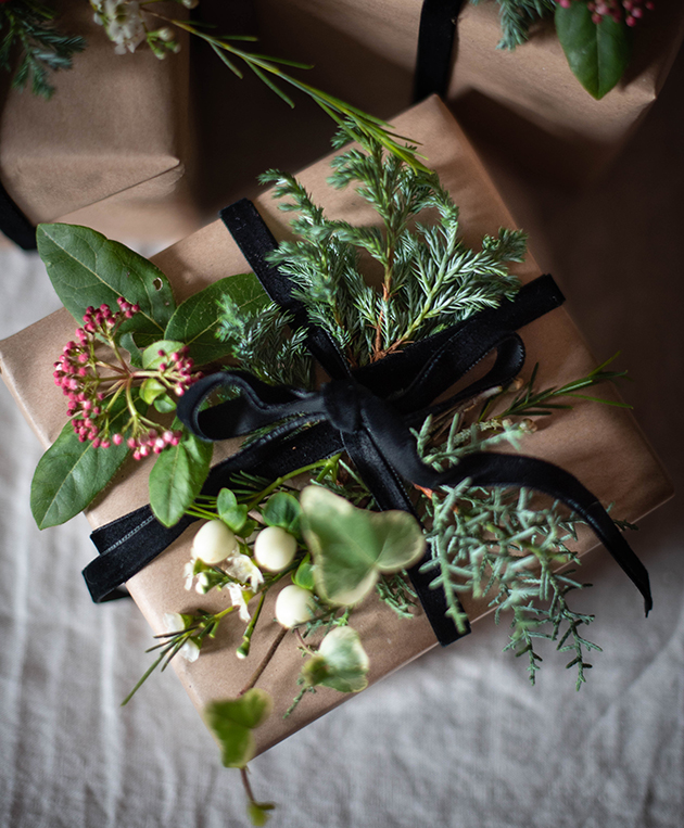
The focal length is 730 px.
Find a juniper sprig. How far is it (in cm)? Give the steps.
Pixel: (384, 252)
Edge pixels: (226, 310), (523, 234)
Size in pixels = sqrt((523 - 226)^2 + (310 - 234)^2) = 307 px
Physical size ≈ 11.4 cm
Distance from the camera = focal length * physical size / size in pixels = 730 * 11.4 / 307 = 27.1 cm
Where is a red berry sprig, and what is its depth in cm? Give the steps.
Pixel: (116, 382)
Edge pixels: (84, 317), (151, 451)
Size in pixels = sqrt((151 - 84)^2 + (451 - 317)^2) = 150 px
Physical size ≈ 5.5 cm
Distance from the camera = focal length * physical size / size in pixels = 730 * 5.5 / 150 = 26.8 cm
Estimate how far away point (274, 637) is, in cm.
28.8
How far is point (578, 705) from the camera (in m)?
0.374
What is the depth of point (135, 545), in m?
0.283
